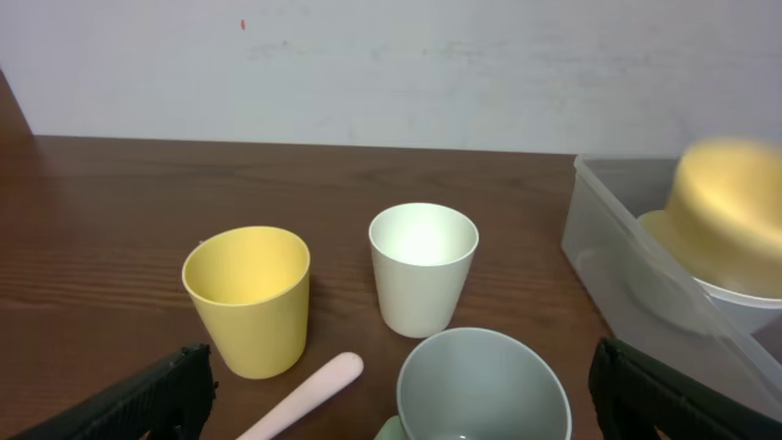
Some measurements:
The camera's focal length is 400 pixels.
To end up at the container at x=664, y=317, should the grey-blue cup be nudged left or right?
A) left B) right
B
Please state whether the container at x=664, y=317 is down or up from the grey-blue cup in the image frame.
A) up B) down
A
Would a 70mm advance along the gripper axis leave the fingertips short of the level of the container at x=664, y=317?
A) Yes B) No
A
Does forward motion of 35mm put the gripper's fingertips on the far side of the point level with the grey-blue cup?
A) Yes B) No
B
